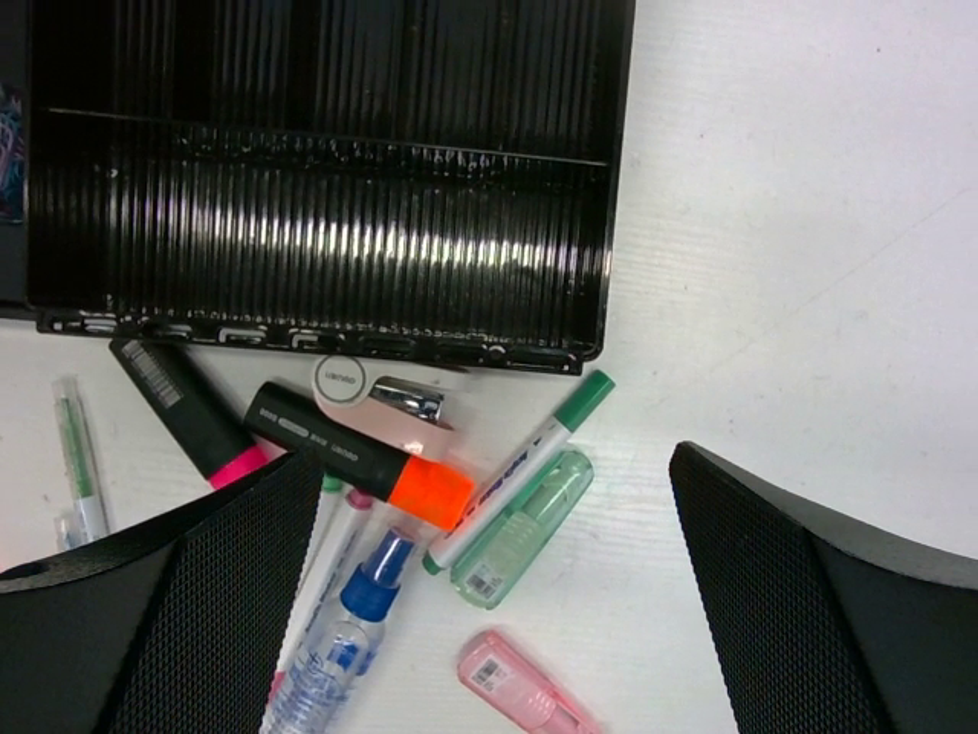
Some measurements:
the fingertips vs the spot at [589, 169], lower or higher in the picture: lower
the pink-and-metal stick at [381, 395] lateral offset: 4.9 cm left
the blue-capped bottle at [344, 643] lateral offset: 6.7 cm left
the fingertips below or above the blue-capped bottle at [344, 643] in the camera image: above
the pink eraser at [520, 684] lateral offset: 1.0 cm right
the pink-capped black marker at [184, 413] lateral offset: 13.6 cm left
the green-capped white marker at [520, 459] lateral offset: 1.0 cm right
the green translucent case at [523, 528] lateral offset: 1.1 cm right
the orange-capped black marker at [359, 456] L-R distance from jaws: 6.1 cm left
